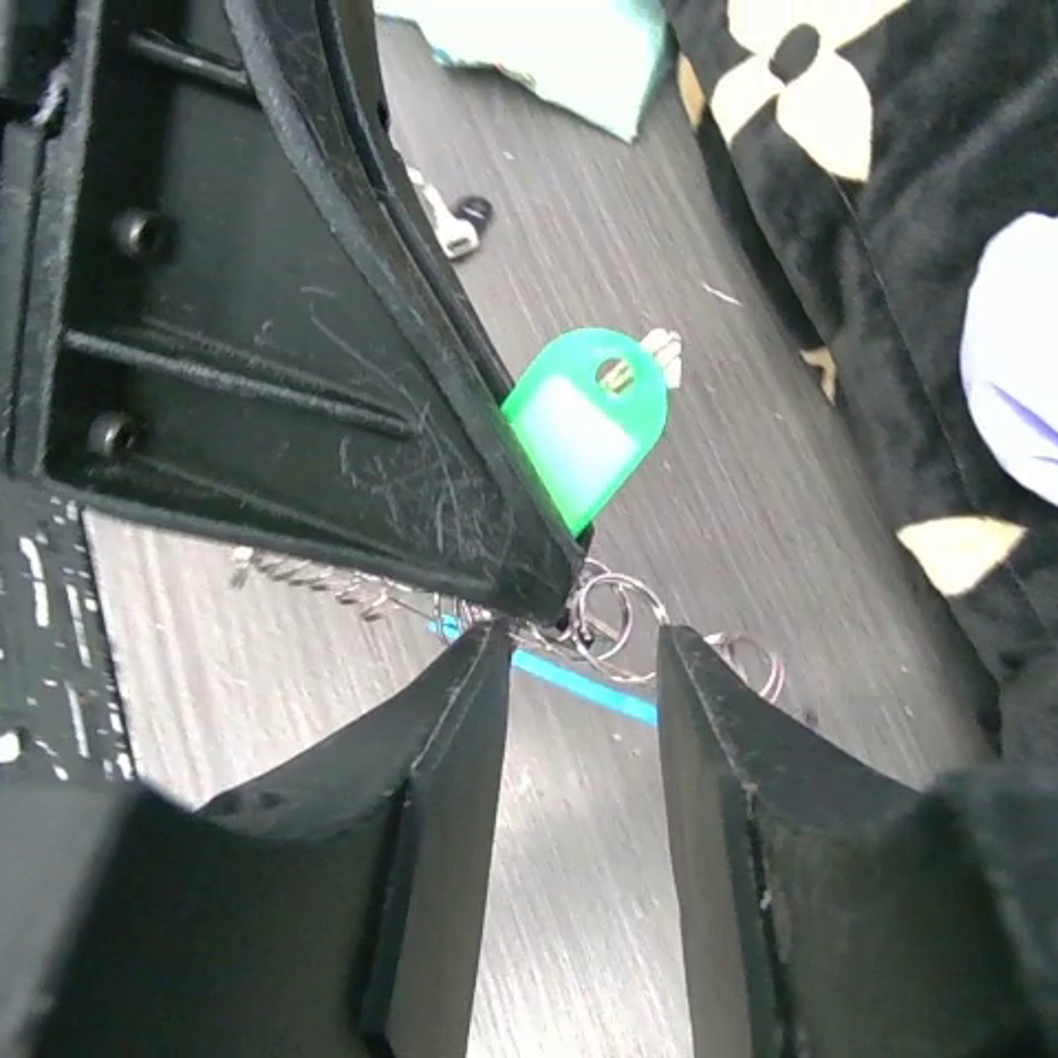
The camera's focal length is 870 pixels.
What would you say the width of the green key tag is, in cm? roughly 2.2 centimetres
